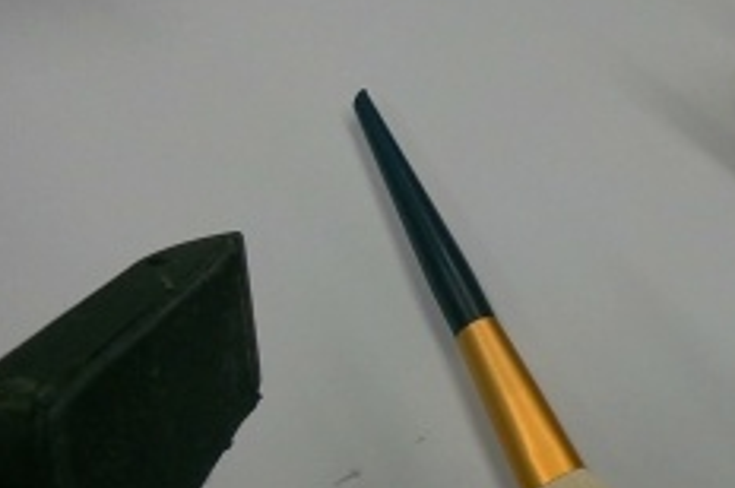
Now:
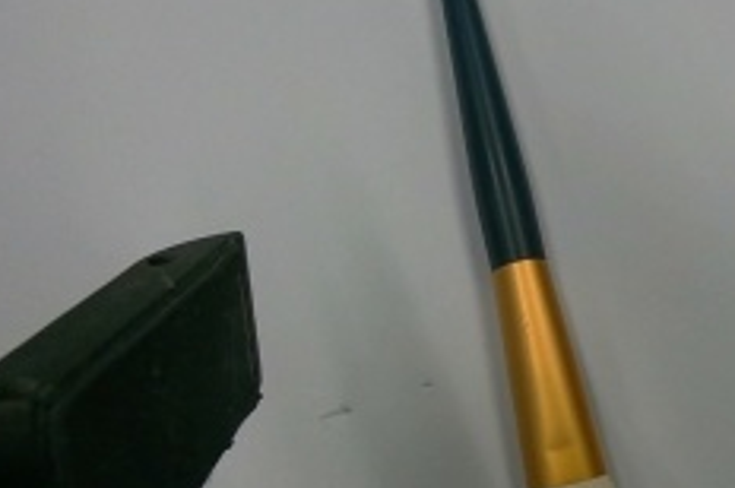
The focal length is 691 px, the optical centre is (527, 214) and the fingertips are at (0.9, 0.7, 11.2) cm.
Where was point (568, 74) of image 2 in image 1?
[481, 192]
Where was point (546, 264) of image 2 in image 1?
[496, 321]
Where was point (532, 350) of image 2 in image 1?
[501, 384]
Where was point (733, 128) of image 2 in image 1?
[615, 210]
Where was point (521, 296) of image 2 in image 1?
[483, 346]
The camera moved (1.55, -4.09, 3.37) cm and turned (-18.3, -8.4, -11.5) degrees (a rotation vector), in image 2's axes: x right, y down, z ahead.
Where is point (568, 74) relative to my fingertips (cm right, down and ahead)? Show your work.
In image 1: (481, 192)
Lens distortion: small
Corrected for the turn = (481, 192) rotated by (18.3, 8.4, 11.5) degrees = (612, -37)
Shift in y = -37 − 74 = -111 px
Pixels from centre = -37 − 214 = -251 px
Depth = (focal length × move down − pixels from centre × move ahead) / shift = (691 × (-4.09) − (-251) × 3.37) / (-111) = (-2826.19 − (-845.87)) / (-111) = -1980.32 / (-111) = 17.8 cm
Right of the camera = (x − centre x) × depth / focal length = (568 − 527) × 17.8 / 691 = 1.1 cm
Down from the camera = (y − centre y) × depth / focal length = (74 − 214) × 17.8 / 691 = -3.6 cm
Offset = (right, down, depth) − fingertips = (1.1, -3.6, 17.8) − (0.9, 0.7, 11.2) = (0.2, -4.3, 6.6) cm
If I closed now, would that point be between the fingertips? no
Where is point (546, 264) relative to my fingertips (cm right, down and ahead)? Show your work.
In image 1: (496, 321)
Lens distortion: small
Corrected for the turn = (496, 321) rotated by (18.3, 8.4, 11.5) degrees = (599, 101)
Shift in y = 101 − 264 = -163 px
Pixels from centre = 101 − 214 = -113 px
Depth = (focal length × move down − pixels from centre × move ahead) / shift = (691 × (-4.09) − (-113) × 3.37) / (-163) = (-2826.19 − (-380.81)) / (-163) = -2445.38 / (-163) = 15.0 cm
Right of the camera = (x − centre x) × depth / focal length = (546 − 527) × 15.0 / 691 = 0.4 cm
Down from the camera = (y − centre y) × depth / focal length = (264 − 214) × 15.0 / 691 = 1.1 cm
Offset = (right, down, depth) − fingertips = (0.4, 1.1, 15.0) − (0.9, 0.7, 11.2) = (-0.5, 0.4, 3.8) cm
If I closed now, would that point be between the fingertips? no
